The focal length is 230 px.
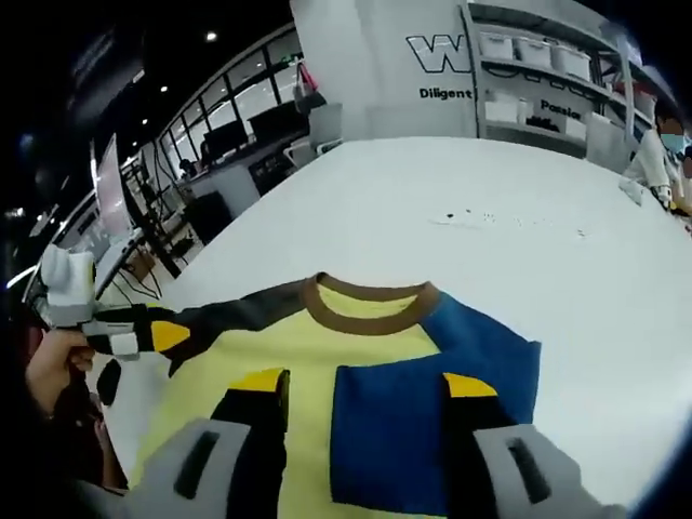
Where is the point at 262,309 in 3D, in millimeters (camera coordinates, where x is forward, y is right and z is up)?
(245, -112, -45)

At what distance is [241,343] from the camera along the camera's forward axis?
0.21 m

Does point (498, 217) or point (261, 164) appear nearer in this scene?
point (498, 217)

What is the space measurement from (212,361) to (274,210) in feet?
1.18

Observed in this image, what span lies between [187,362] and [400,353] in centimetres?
24.6

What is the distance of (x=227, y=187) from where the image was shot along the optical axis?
180.3cm

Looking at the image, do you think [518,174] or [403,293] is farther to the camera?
[518,174]

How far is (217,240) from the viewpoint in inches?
17.31

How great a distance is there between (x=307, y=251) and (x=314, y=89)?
2.38 meters

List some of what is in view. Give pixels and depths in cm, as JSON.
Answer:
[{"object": "grey sleeve", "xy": [249, 308], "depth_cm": 24.3}, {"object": "blue sleeve", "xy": [400, 433], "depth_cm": 12.8}]

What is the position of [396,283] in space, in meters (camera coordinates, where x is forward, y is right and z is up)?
(0.242, 0.040, -0.014)

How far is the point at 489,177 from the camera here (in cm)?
39.4

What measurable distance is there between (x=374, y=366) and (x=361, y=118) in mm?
2468

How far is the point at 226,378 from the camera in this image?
0.608 feet

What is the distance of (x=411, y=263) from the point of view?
0.851ft

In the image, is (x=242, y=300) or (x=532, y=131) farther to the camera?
(x=532, y=131)

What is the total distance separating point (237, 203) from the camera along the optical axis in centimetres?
191.6

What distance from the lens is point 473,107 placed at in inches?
64.65
